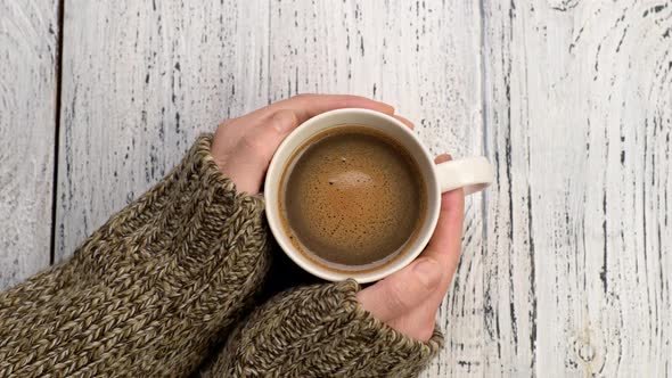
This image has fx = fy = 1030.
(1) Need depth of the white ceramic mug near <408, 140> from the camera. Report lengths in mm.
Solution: 549 millimetres
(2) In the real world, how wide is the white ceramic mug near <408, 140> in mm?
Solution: 88 millimetres
